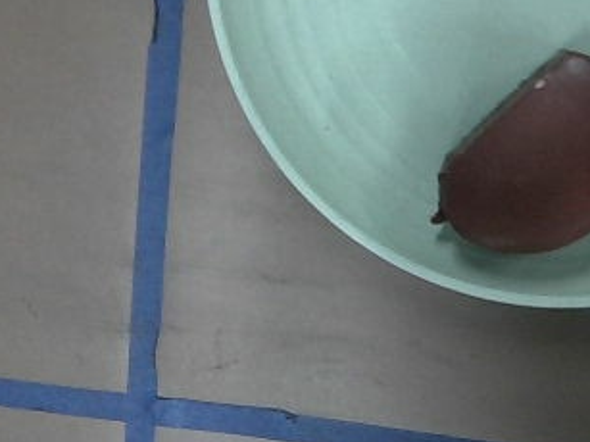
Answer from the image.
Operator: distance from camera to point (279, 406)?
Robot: Close to 30.1cm.
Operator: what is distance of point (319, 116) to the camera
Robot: Depth: 26.8cm.
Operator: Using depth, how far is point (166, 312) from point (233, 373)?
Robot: Somewhere around 3.0cm.
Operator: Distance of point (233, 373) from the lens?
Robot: Point (233, 373) sits about 30.2cm away.
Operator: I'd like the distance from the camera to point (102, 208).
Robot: About 29.9cm from the camera.
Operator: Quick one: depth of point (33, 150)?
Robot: I'd say 29.9cm.
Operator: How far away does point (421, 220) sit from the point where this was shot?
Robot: That's 26.6cm.
